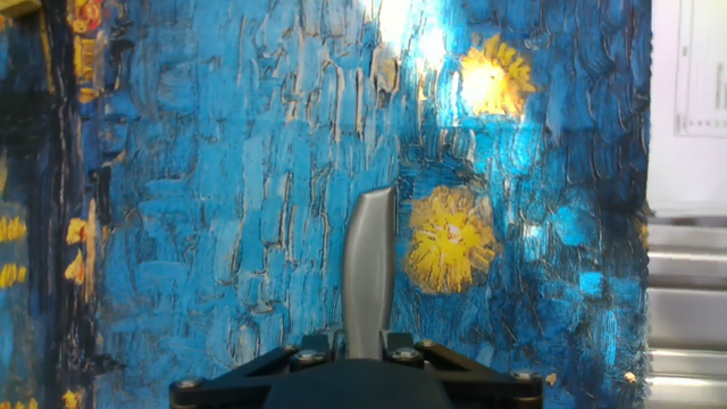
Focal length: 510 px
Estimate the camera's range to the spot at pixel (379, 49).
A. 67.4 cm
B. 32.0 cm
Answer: B. 32.0 cm
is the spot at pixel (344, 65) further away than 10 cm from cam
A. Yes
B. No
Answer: A. Yes
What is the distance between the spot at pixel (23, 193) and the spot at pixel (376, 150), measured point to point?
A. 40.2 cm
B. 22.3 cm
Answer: B. 22.3 cm
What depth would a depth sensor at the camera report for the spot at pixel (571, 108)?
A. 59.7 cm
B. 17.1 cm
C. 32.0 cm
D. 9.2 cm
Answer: C. 32.0 cm
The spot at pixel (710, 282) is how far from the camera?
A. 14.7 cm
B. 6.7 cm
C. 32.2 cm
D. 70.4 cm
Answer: C. 32.2 cm
